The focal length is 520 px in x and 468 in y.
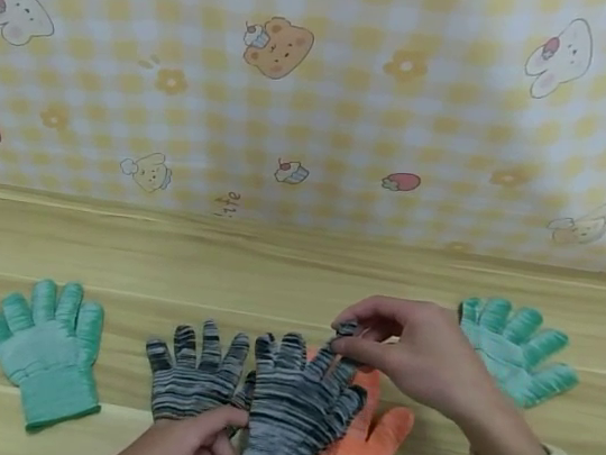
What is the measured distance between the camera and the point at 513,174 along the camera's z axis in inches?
23.21

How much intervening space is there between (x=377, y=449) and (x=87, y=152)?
1.583ft

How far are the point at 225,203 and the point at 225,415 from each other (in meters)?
0.334

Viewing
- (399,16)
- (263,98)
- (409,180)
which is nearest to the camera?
(399,16)

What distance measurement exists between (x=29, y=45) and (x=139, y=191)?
24.3cm

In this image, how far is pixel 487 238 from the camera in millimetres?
702

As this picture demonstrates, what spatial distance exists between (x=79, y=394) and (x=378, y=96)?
42.9 centimetres

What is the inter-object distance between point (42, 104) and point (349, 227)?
42.1 cm

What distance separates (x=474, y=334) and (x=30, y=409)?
19.03 inches

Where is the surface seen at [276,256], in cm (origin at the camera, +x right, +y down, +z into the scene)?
(-3.5, 4.0, 67.4)

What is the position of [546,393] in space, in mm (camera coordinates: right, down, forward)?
(243, 187, 593)

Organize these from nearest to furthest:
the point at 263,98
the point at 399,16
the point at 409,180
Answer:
the point at 399,16
the point at 263,98
the point at 409,180

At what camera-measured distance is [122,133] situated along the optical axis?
59.0cm

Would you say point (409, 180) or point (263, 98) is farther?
point (409, 180)

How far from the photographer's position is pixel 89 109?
0.559 meters

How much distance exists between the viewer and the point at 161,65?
1.710 ft

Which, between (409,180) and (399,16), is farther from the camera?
(409,180)

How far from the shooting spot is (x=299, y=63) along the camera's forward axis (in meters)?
0.502

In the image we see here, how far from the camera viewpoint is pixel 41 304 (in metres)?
0.548

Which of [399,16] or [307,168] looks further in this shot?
[307,168]

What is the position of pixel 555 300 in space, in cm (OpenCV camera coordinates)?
(29.9, 9.7, 70.3)

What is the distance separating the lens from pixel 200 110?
22.25 inches

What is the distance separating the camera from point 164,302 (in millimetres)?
584
